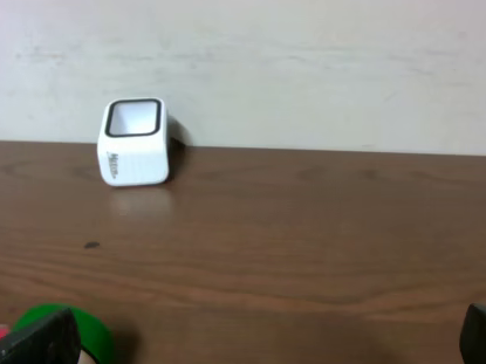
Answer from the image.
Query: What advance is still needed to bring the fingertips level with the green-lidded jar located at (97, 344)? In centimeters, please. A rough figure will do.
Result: 11 cm forward.
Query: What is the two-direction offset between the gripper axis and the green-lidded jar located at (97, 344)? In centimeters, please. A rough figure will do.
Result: You'd move 11 cm left and 11 cm down.
